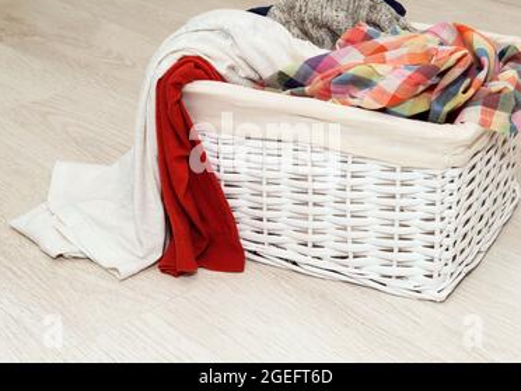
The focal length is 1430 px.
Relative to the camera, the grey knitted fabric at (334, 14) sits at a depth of 2.01 m.
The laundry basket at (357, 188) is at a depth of 1.83 m.
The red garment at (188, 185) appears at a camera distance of 1.93 m.
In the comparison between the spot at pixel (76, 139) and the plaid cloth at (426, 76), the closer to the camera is the plaid cloth at (426, 76).
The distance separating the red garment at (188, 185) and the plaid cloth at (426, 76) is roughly 0.36 m.
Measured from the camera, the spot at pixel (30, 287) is 1.92 m away.
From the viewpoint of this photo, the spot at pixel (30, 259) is 1.98 m away.
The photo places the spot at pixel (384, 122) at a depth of 1.79 m.
